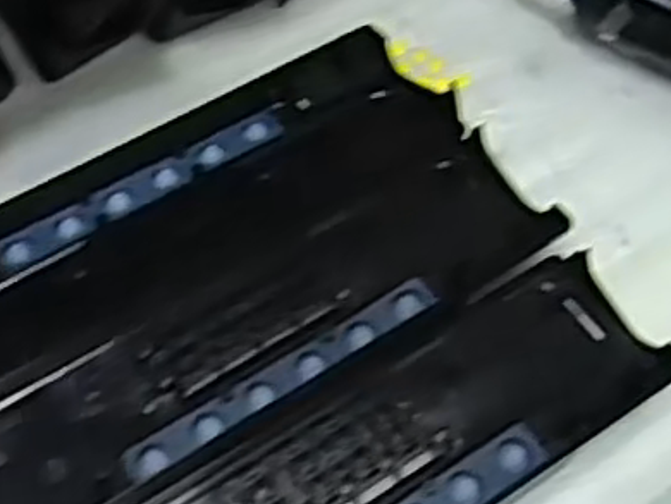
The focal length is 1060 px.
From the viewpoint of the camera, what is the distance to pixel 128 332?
39.0 cm

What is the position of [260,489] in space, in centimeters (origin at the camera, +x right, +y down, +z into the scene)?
(-2.5, 7.9, 35.1)

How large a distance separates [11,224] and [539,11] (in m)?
0.257

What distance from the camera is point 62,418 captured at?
1.220ft

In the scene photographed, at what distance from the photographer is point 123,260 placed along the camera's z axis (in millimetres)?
407

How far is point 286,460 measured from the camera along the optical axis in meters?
0.357

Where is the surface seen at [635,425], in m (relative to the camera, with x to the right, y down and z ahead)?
(0.109, 0.063, 0.385)

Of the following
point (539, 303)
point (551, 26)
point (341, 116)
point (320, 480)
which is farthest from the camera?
point (551, 26)

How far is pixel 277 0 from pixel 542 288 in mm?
188

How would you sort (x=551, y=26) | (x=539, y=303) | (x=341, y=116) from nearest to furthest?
(x=539, y=303) < (x=341, y=116) < (x=551, y=26)

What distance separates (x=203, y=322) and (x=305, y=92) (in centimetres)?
11.8

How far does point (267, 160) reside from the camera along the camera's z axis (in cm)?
43.8

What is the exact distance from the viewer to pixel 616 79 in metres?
0.475

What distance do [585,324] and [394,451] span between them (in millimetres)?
88

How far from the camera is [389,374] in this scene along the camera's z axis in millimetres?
381

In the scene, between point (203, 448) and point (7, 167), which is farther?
point (7, 167)

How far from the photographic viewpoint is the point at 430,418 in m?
0.371

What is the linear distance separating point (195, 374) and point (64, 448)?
0.171 ft

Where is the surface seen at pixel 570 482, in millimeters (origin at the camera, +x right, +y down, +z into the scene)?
(83, 81, 372)

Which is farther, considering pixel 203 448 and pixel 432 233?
pixel 432 233

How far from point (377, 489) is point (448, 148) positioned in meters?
0.150

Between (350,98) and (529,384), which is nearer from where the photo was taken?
(529,384)

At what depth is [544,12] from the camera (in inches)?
19.61
